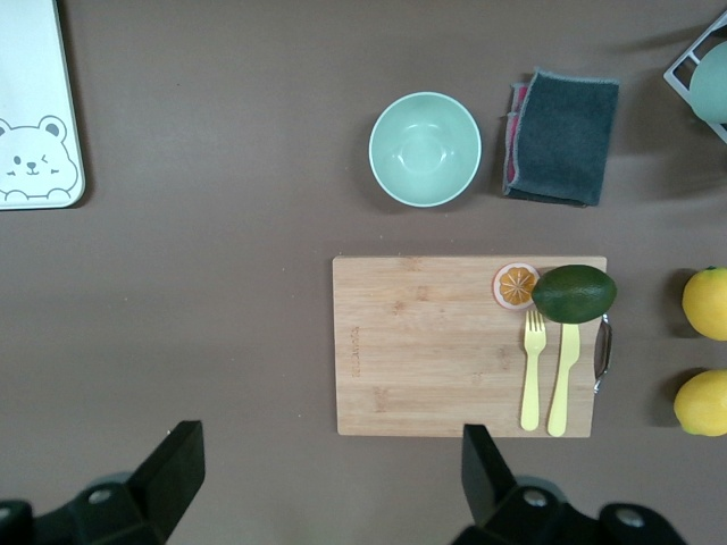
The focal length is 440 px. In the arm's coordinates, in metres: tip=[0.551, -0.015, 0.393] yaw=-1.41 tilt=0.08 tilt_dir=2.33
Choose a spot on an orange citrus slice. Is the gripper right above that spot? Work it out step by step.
Orange citrus slice: at (514, 284)
Where the gripper would land: (375, 272)
Error right in the picture ≈ 0.168 m
Error up in the picture ≈ -0.014 m
Picture right, in the arm's axes = (cos(yaw), sin(yaw)) = (cos(-1.41), sin(-1.41)) = (0.160, -0.987)
Picture up, in the arm's axes = (-sin(yaw), cos(yaw)) = (0.987, 0.160)
Move = error right × picture right + error up × picture up = 0.168 × (0.160, -0.987) + (-0.014) × (0.987, 0.160) = (0.013, -0.168) m
Target = tip + move = (0.551, -0.015) + (0.013, -0.168) = (0.564, -0.183) m
Distance to move = √(0.013² + (-0.168)²) = 0.169 m
Lined up (within 0.02 m)? 0.169 ≥ 0.02, so no
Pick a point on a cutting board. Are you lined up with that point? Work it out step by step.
Cutting board: at (429, 352)
Where the gripper would land: (375, 272)
Error right in the picture ≈ 0.069 m
Error up in the picture ≈ -0.102 m
Picture right, in the arm's axes = (cos(yaw), sin(yaw)) = (cos(-1.41), sin(-1.41)) = (0.160, -0.987)
Picture up, in the arm's axes = (-sin(yaw), cos(yaw)) = (0.987, 0.160)
Move = error right × picture right + error up × picture up = 0.069 × (0.160, -0.987) + (-0.102) × (0.987, 0.160) = (-0.090, -0.084) m
Target = tip + move = (0.551, -0.015) + (-0.090, -0.084) = (0.461, -0.099) m
Distance to move = √((-0.090)² + (-0.084)²) = 0.123 m
Lined up (within 0.02 m)? 0.123 ≥ 0.02, so no
